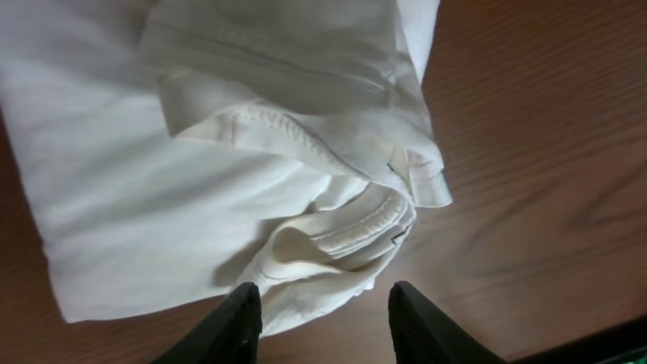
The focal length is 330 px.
does the gripper's pointing line pass within 1.3 centimetres of the ribbed collar located at <354, 229>
No
From this vantage point, how far off is the ribbed collar located at <354, 229>, in cm?
16.0 centimetres
